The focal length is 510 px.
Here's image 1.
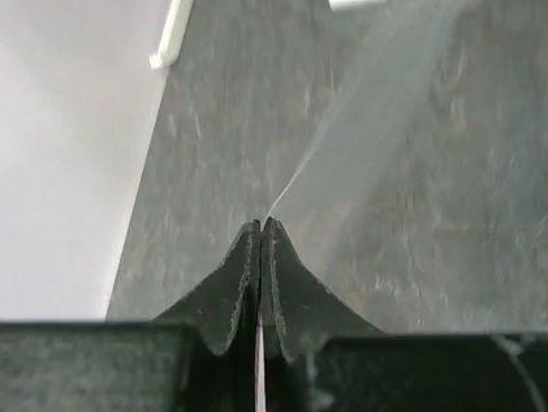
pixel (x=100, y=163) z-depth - 671 mm
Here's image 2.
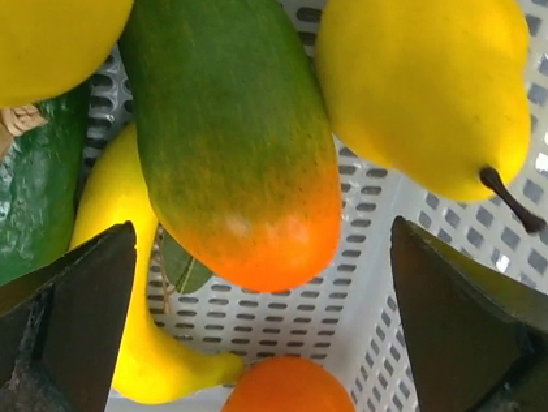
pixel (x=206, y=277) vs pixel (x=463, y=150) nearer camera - pixel (x=463, y=150)
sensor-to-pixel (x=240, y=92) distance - 150 mm
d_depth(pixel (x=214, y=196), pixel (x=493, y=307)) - 67 mm
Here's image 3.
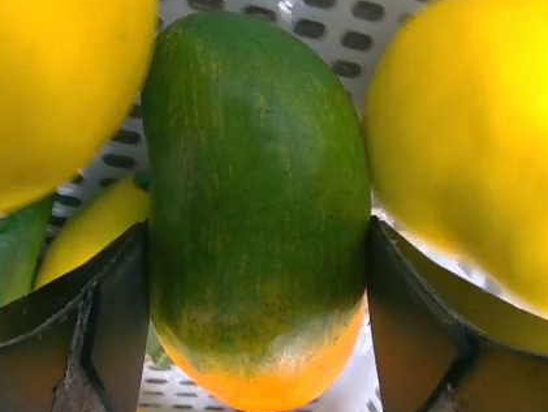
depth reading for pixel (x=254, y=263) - 117 mm
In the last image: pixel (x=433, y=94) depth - 122 mm
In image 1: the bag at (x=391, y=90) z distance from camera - 386 mm
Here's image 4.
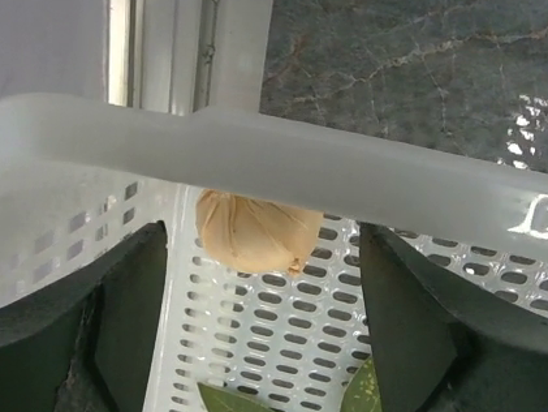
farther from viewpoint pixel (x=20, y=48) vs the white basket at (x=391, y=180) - pixel (x=20, y=48)
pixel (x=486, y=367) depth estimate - 66 mm
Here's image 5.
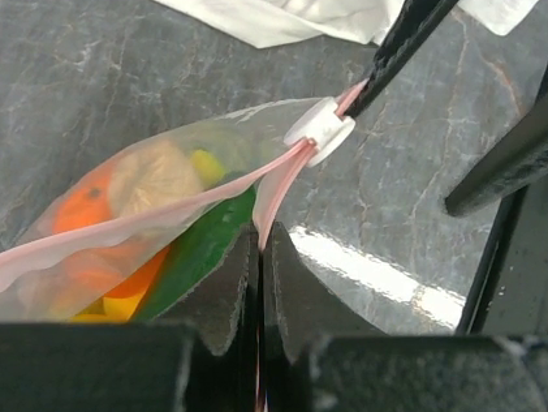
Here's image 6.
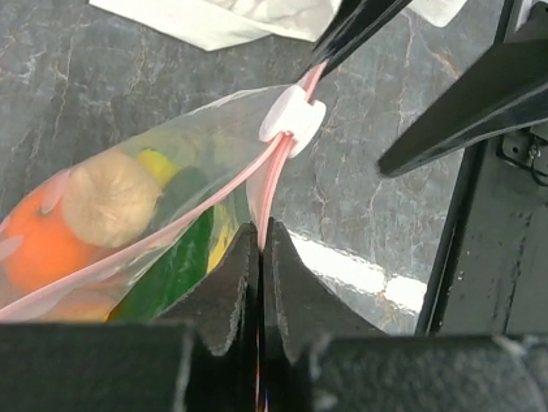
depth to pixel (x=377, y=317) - 454 mm
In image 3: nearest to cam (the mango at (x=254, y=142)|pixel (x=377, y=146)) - the mango at (x=254, y=142)
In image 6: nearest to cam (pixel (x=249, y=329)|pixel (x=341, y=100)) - pixel (x=249, y=329)
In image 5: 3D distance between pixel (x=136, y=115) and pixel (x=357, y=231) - 220 mm
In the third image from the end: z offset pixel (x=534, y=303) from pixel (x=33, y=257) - 77 mm
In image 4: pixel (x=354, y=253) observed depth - 215 mm
